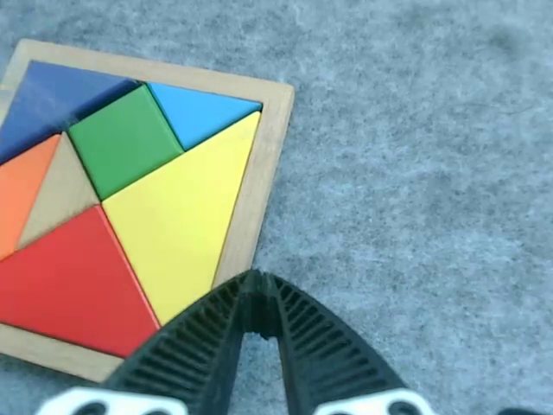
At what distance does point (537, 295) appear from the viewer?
133mm

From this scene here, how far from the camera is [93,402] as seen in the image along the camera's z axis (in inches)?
2.77

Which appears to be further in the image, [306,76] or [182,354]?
[306,76]

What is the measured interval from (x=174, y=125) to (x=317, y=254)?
7.2cm

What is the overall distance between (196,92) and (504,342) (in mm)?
142

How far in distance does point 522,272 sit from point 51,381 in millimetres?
168

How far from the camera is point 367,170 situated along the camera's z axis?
0.481 ft

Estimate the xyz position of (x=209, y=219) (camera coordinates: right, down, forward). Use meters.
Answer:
(-0.028, 0.004, 0.139)

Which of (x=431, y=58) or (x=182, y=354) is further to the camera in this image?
(x=431, y=58)

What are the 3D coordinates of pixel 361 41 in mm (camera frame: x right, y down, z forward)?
(30, -68, 160)

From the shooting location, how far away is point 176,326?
0.315ft

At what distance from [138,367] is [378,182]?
0.329 feet

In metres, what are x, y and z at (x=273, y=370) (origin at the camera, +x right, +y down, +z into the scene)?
(-0.005, 0.055, 0.133)

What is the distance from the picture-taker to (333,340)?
0.095 m

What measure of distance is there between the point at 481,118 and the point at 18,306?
0.594ft

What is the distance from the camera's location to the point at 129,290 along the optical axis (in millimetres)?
134

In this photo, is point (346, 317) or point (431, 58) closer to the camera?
point (346, 317)

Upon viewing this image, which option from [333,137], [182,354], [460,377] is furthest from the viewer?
[333,137]

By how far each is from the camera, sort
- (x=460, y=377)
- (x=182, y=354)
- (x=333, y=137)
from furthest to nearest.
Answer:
(x=333, y=137) > (x=460, y=377) > (x=182, y=354)

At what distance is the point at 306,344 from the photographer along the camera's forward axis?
93mm

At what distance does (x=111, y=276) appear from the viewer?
136mm

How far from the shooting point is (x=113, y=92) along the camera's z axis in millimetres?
153

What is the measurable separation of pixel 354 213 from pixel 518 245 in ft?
0.189
